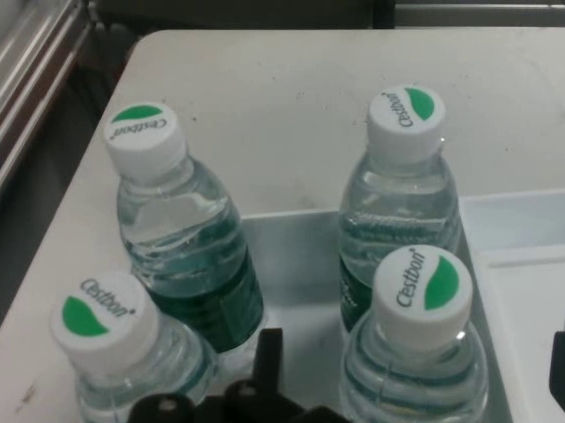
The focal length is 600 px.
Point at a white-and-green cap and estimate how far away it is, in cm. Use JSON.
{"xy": [423, 286], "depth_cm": 20.5}
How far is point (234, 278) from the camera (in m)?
0.314
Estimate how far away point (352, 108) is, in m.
0.533
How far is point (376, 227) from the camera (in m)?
0.276
